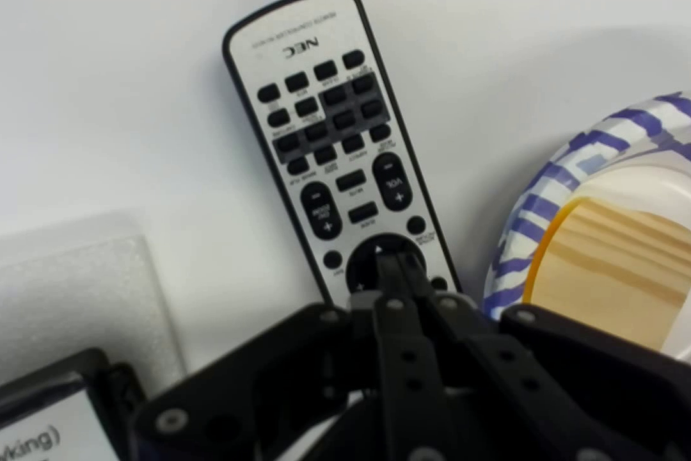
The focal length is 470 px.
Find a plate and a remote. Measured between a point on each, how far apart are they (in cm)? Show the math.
Plate: pixel (537, 207), depth ≈ 16.5 cm
Remote: pixel (343, 161), depth ≈ 17.0 cm
Offset in the image plane ≈ 7.0 cm
Depth offset = 17.0 - 16.5 = 0.5 cm
Total distance = sqrt(offset in the image plane^2 + depth offset^2) = sqrt(7.0^2 + 0.5^2) = 7.0 cm
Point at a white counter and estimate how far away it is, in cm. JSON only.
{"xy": [86, 129], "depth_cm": 17.6}
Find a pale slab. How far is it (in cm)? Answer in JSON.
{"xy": [54, 307], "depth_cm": 18.2}
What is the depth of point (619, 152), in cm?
16.3
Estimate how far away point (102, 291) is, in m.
0.18
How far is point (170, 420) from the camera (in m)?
0.09
